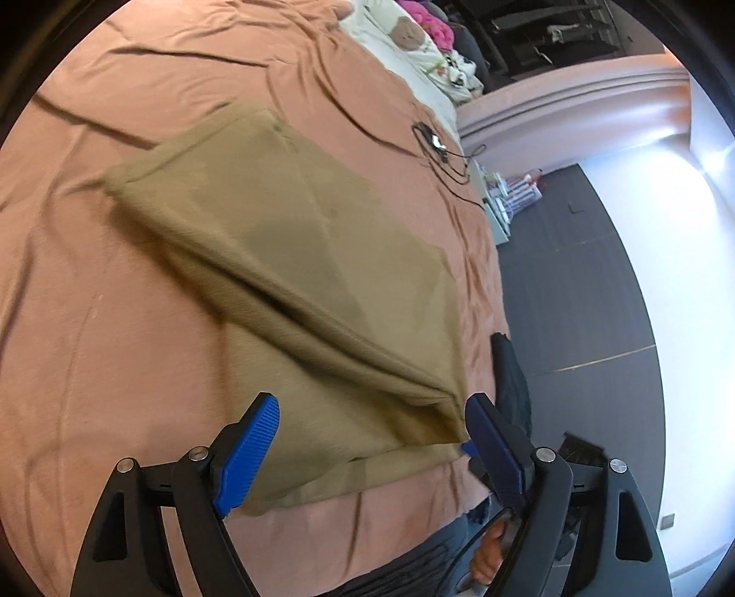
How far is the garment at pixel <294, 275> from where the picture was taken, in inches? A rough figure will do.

Maybe 7 inches.

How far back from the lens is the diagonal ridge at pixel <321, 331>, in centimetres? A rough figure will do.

17 centimetres, roughly.

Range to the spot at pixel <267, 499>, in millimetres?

I'd estimate 137 millimetres.

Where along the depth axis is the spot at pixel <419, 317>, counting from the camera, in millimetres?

It's about 321 millimetres away.

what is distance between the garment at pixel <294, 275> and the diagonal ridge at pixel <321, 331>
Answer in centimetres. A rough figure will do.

Looks like 4 centimetres.

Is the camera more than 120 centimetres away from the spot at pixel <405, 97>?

no

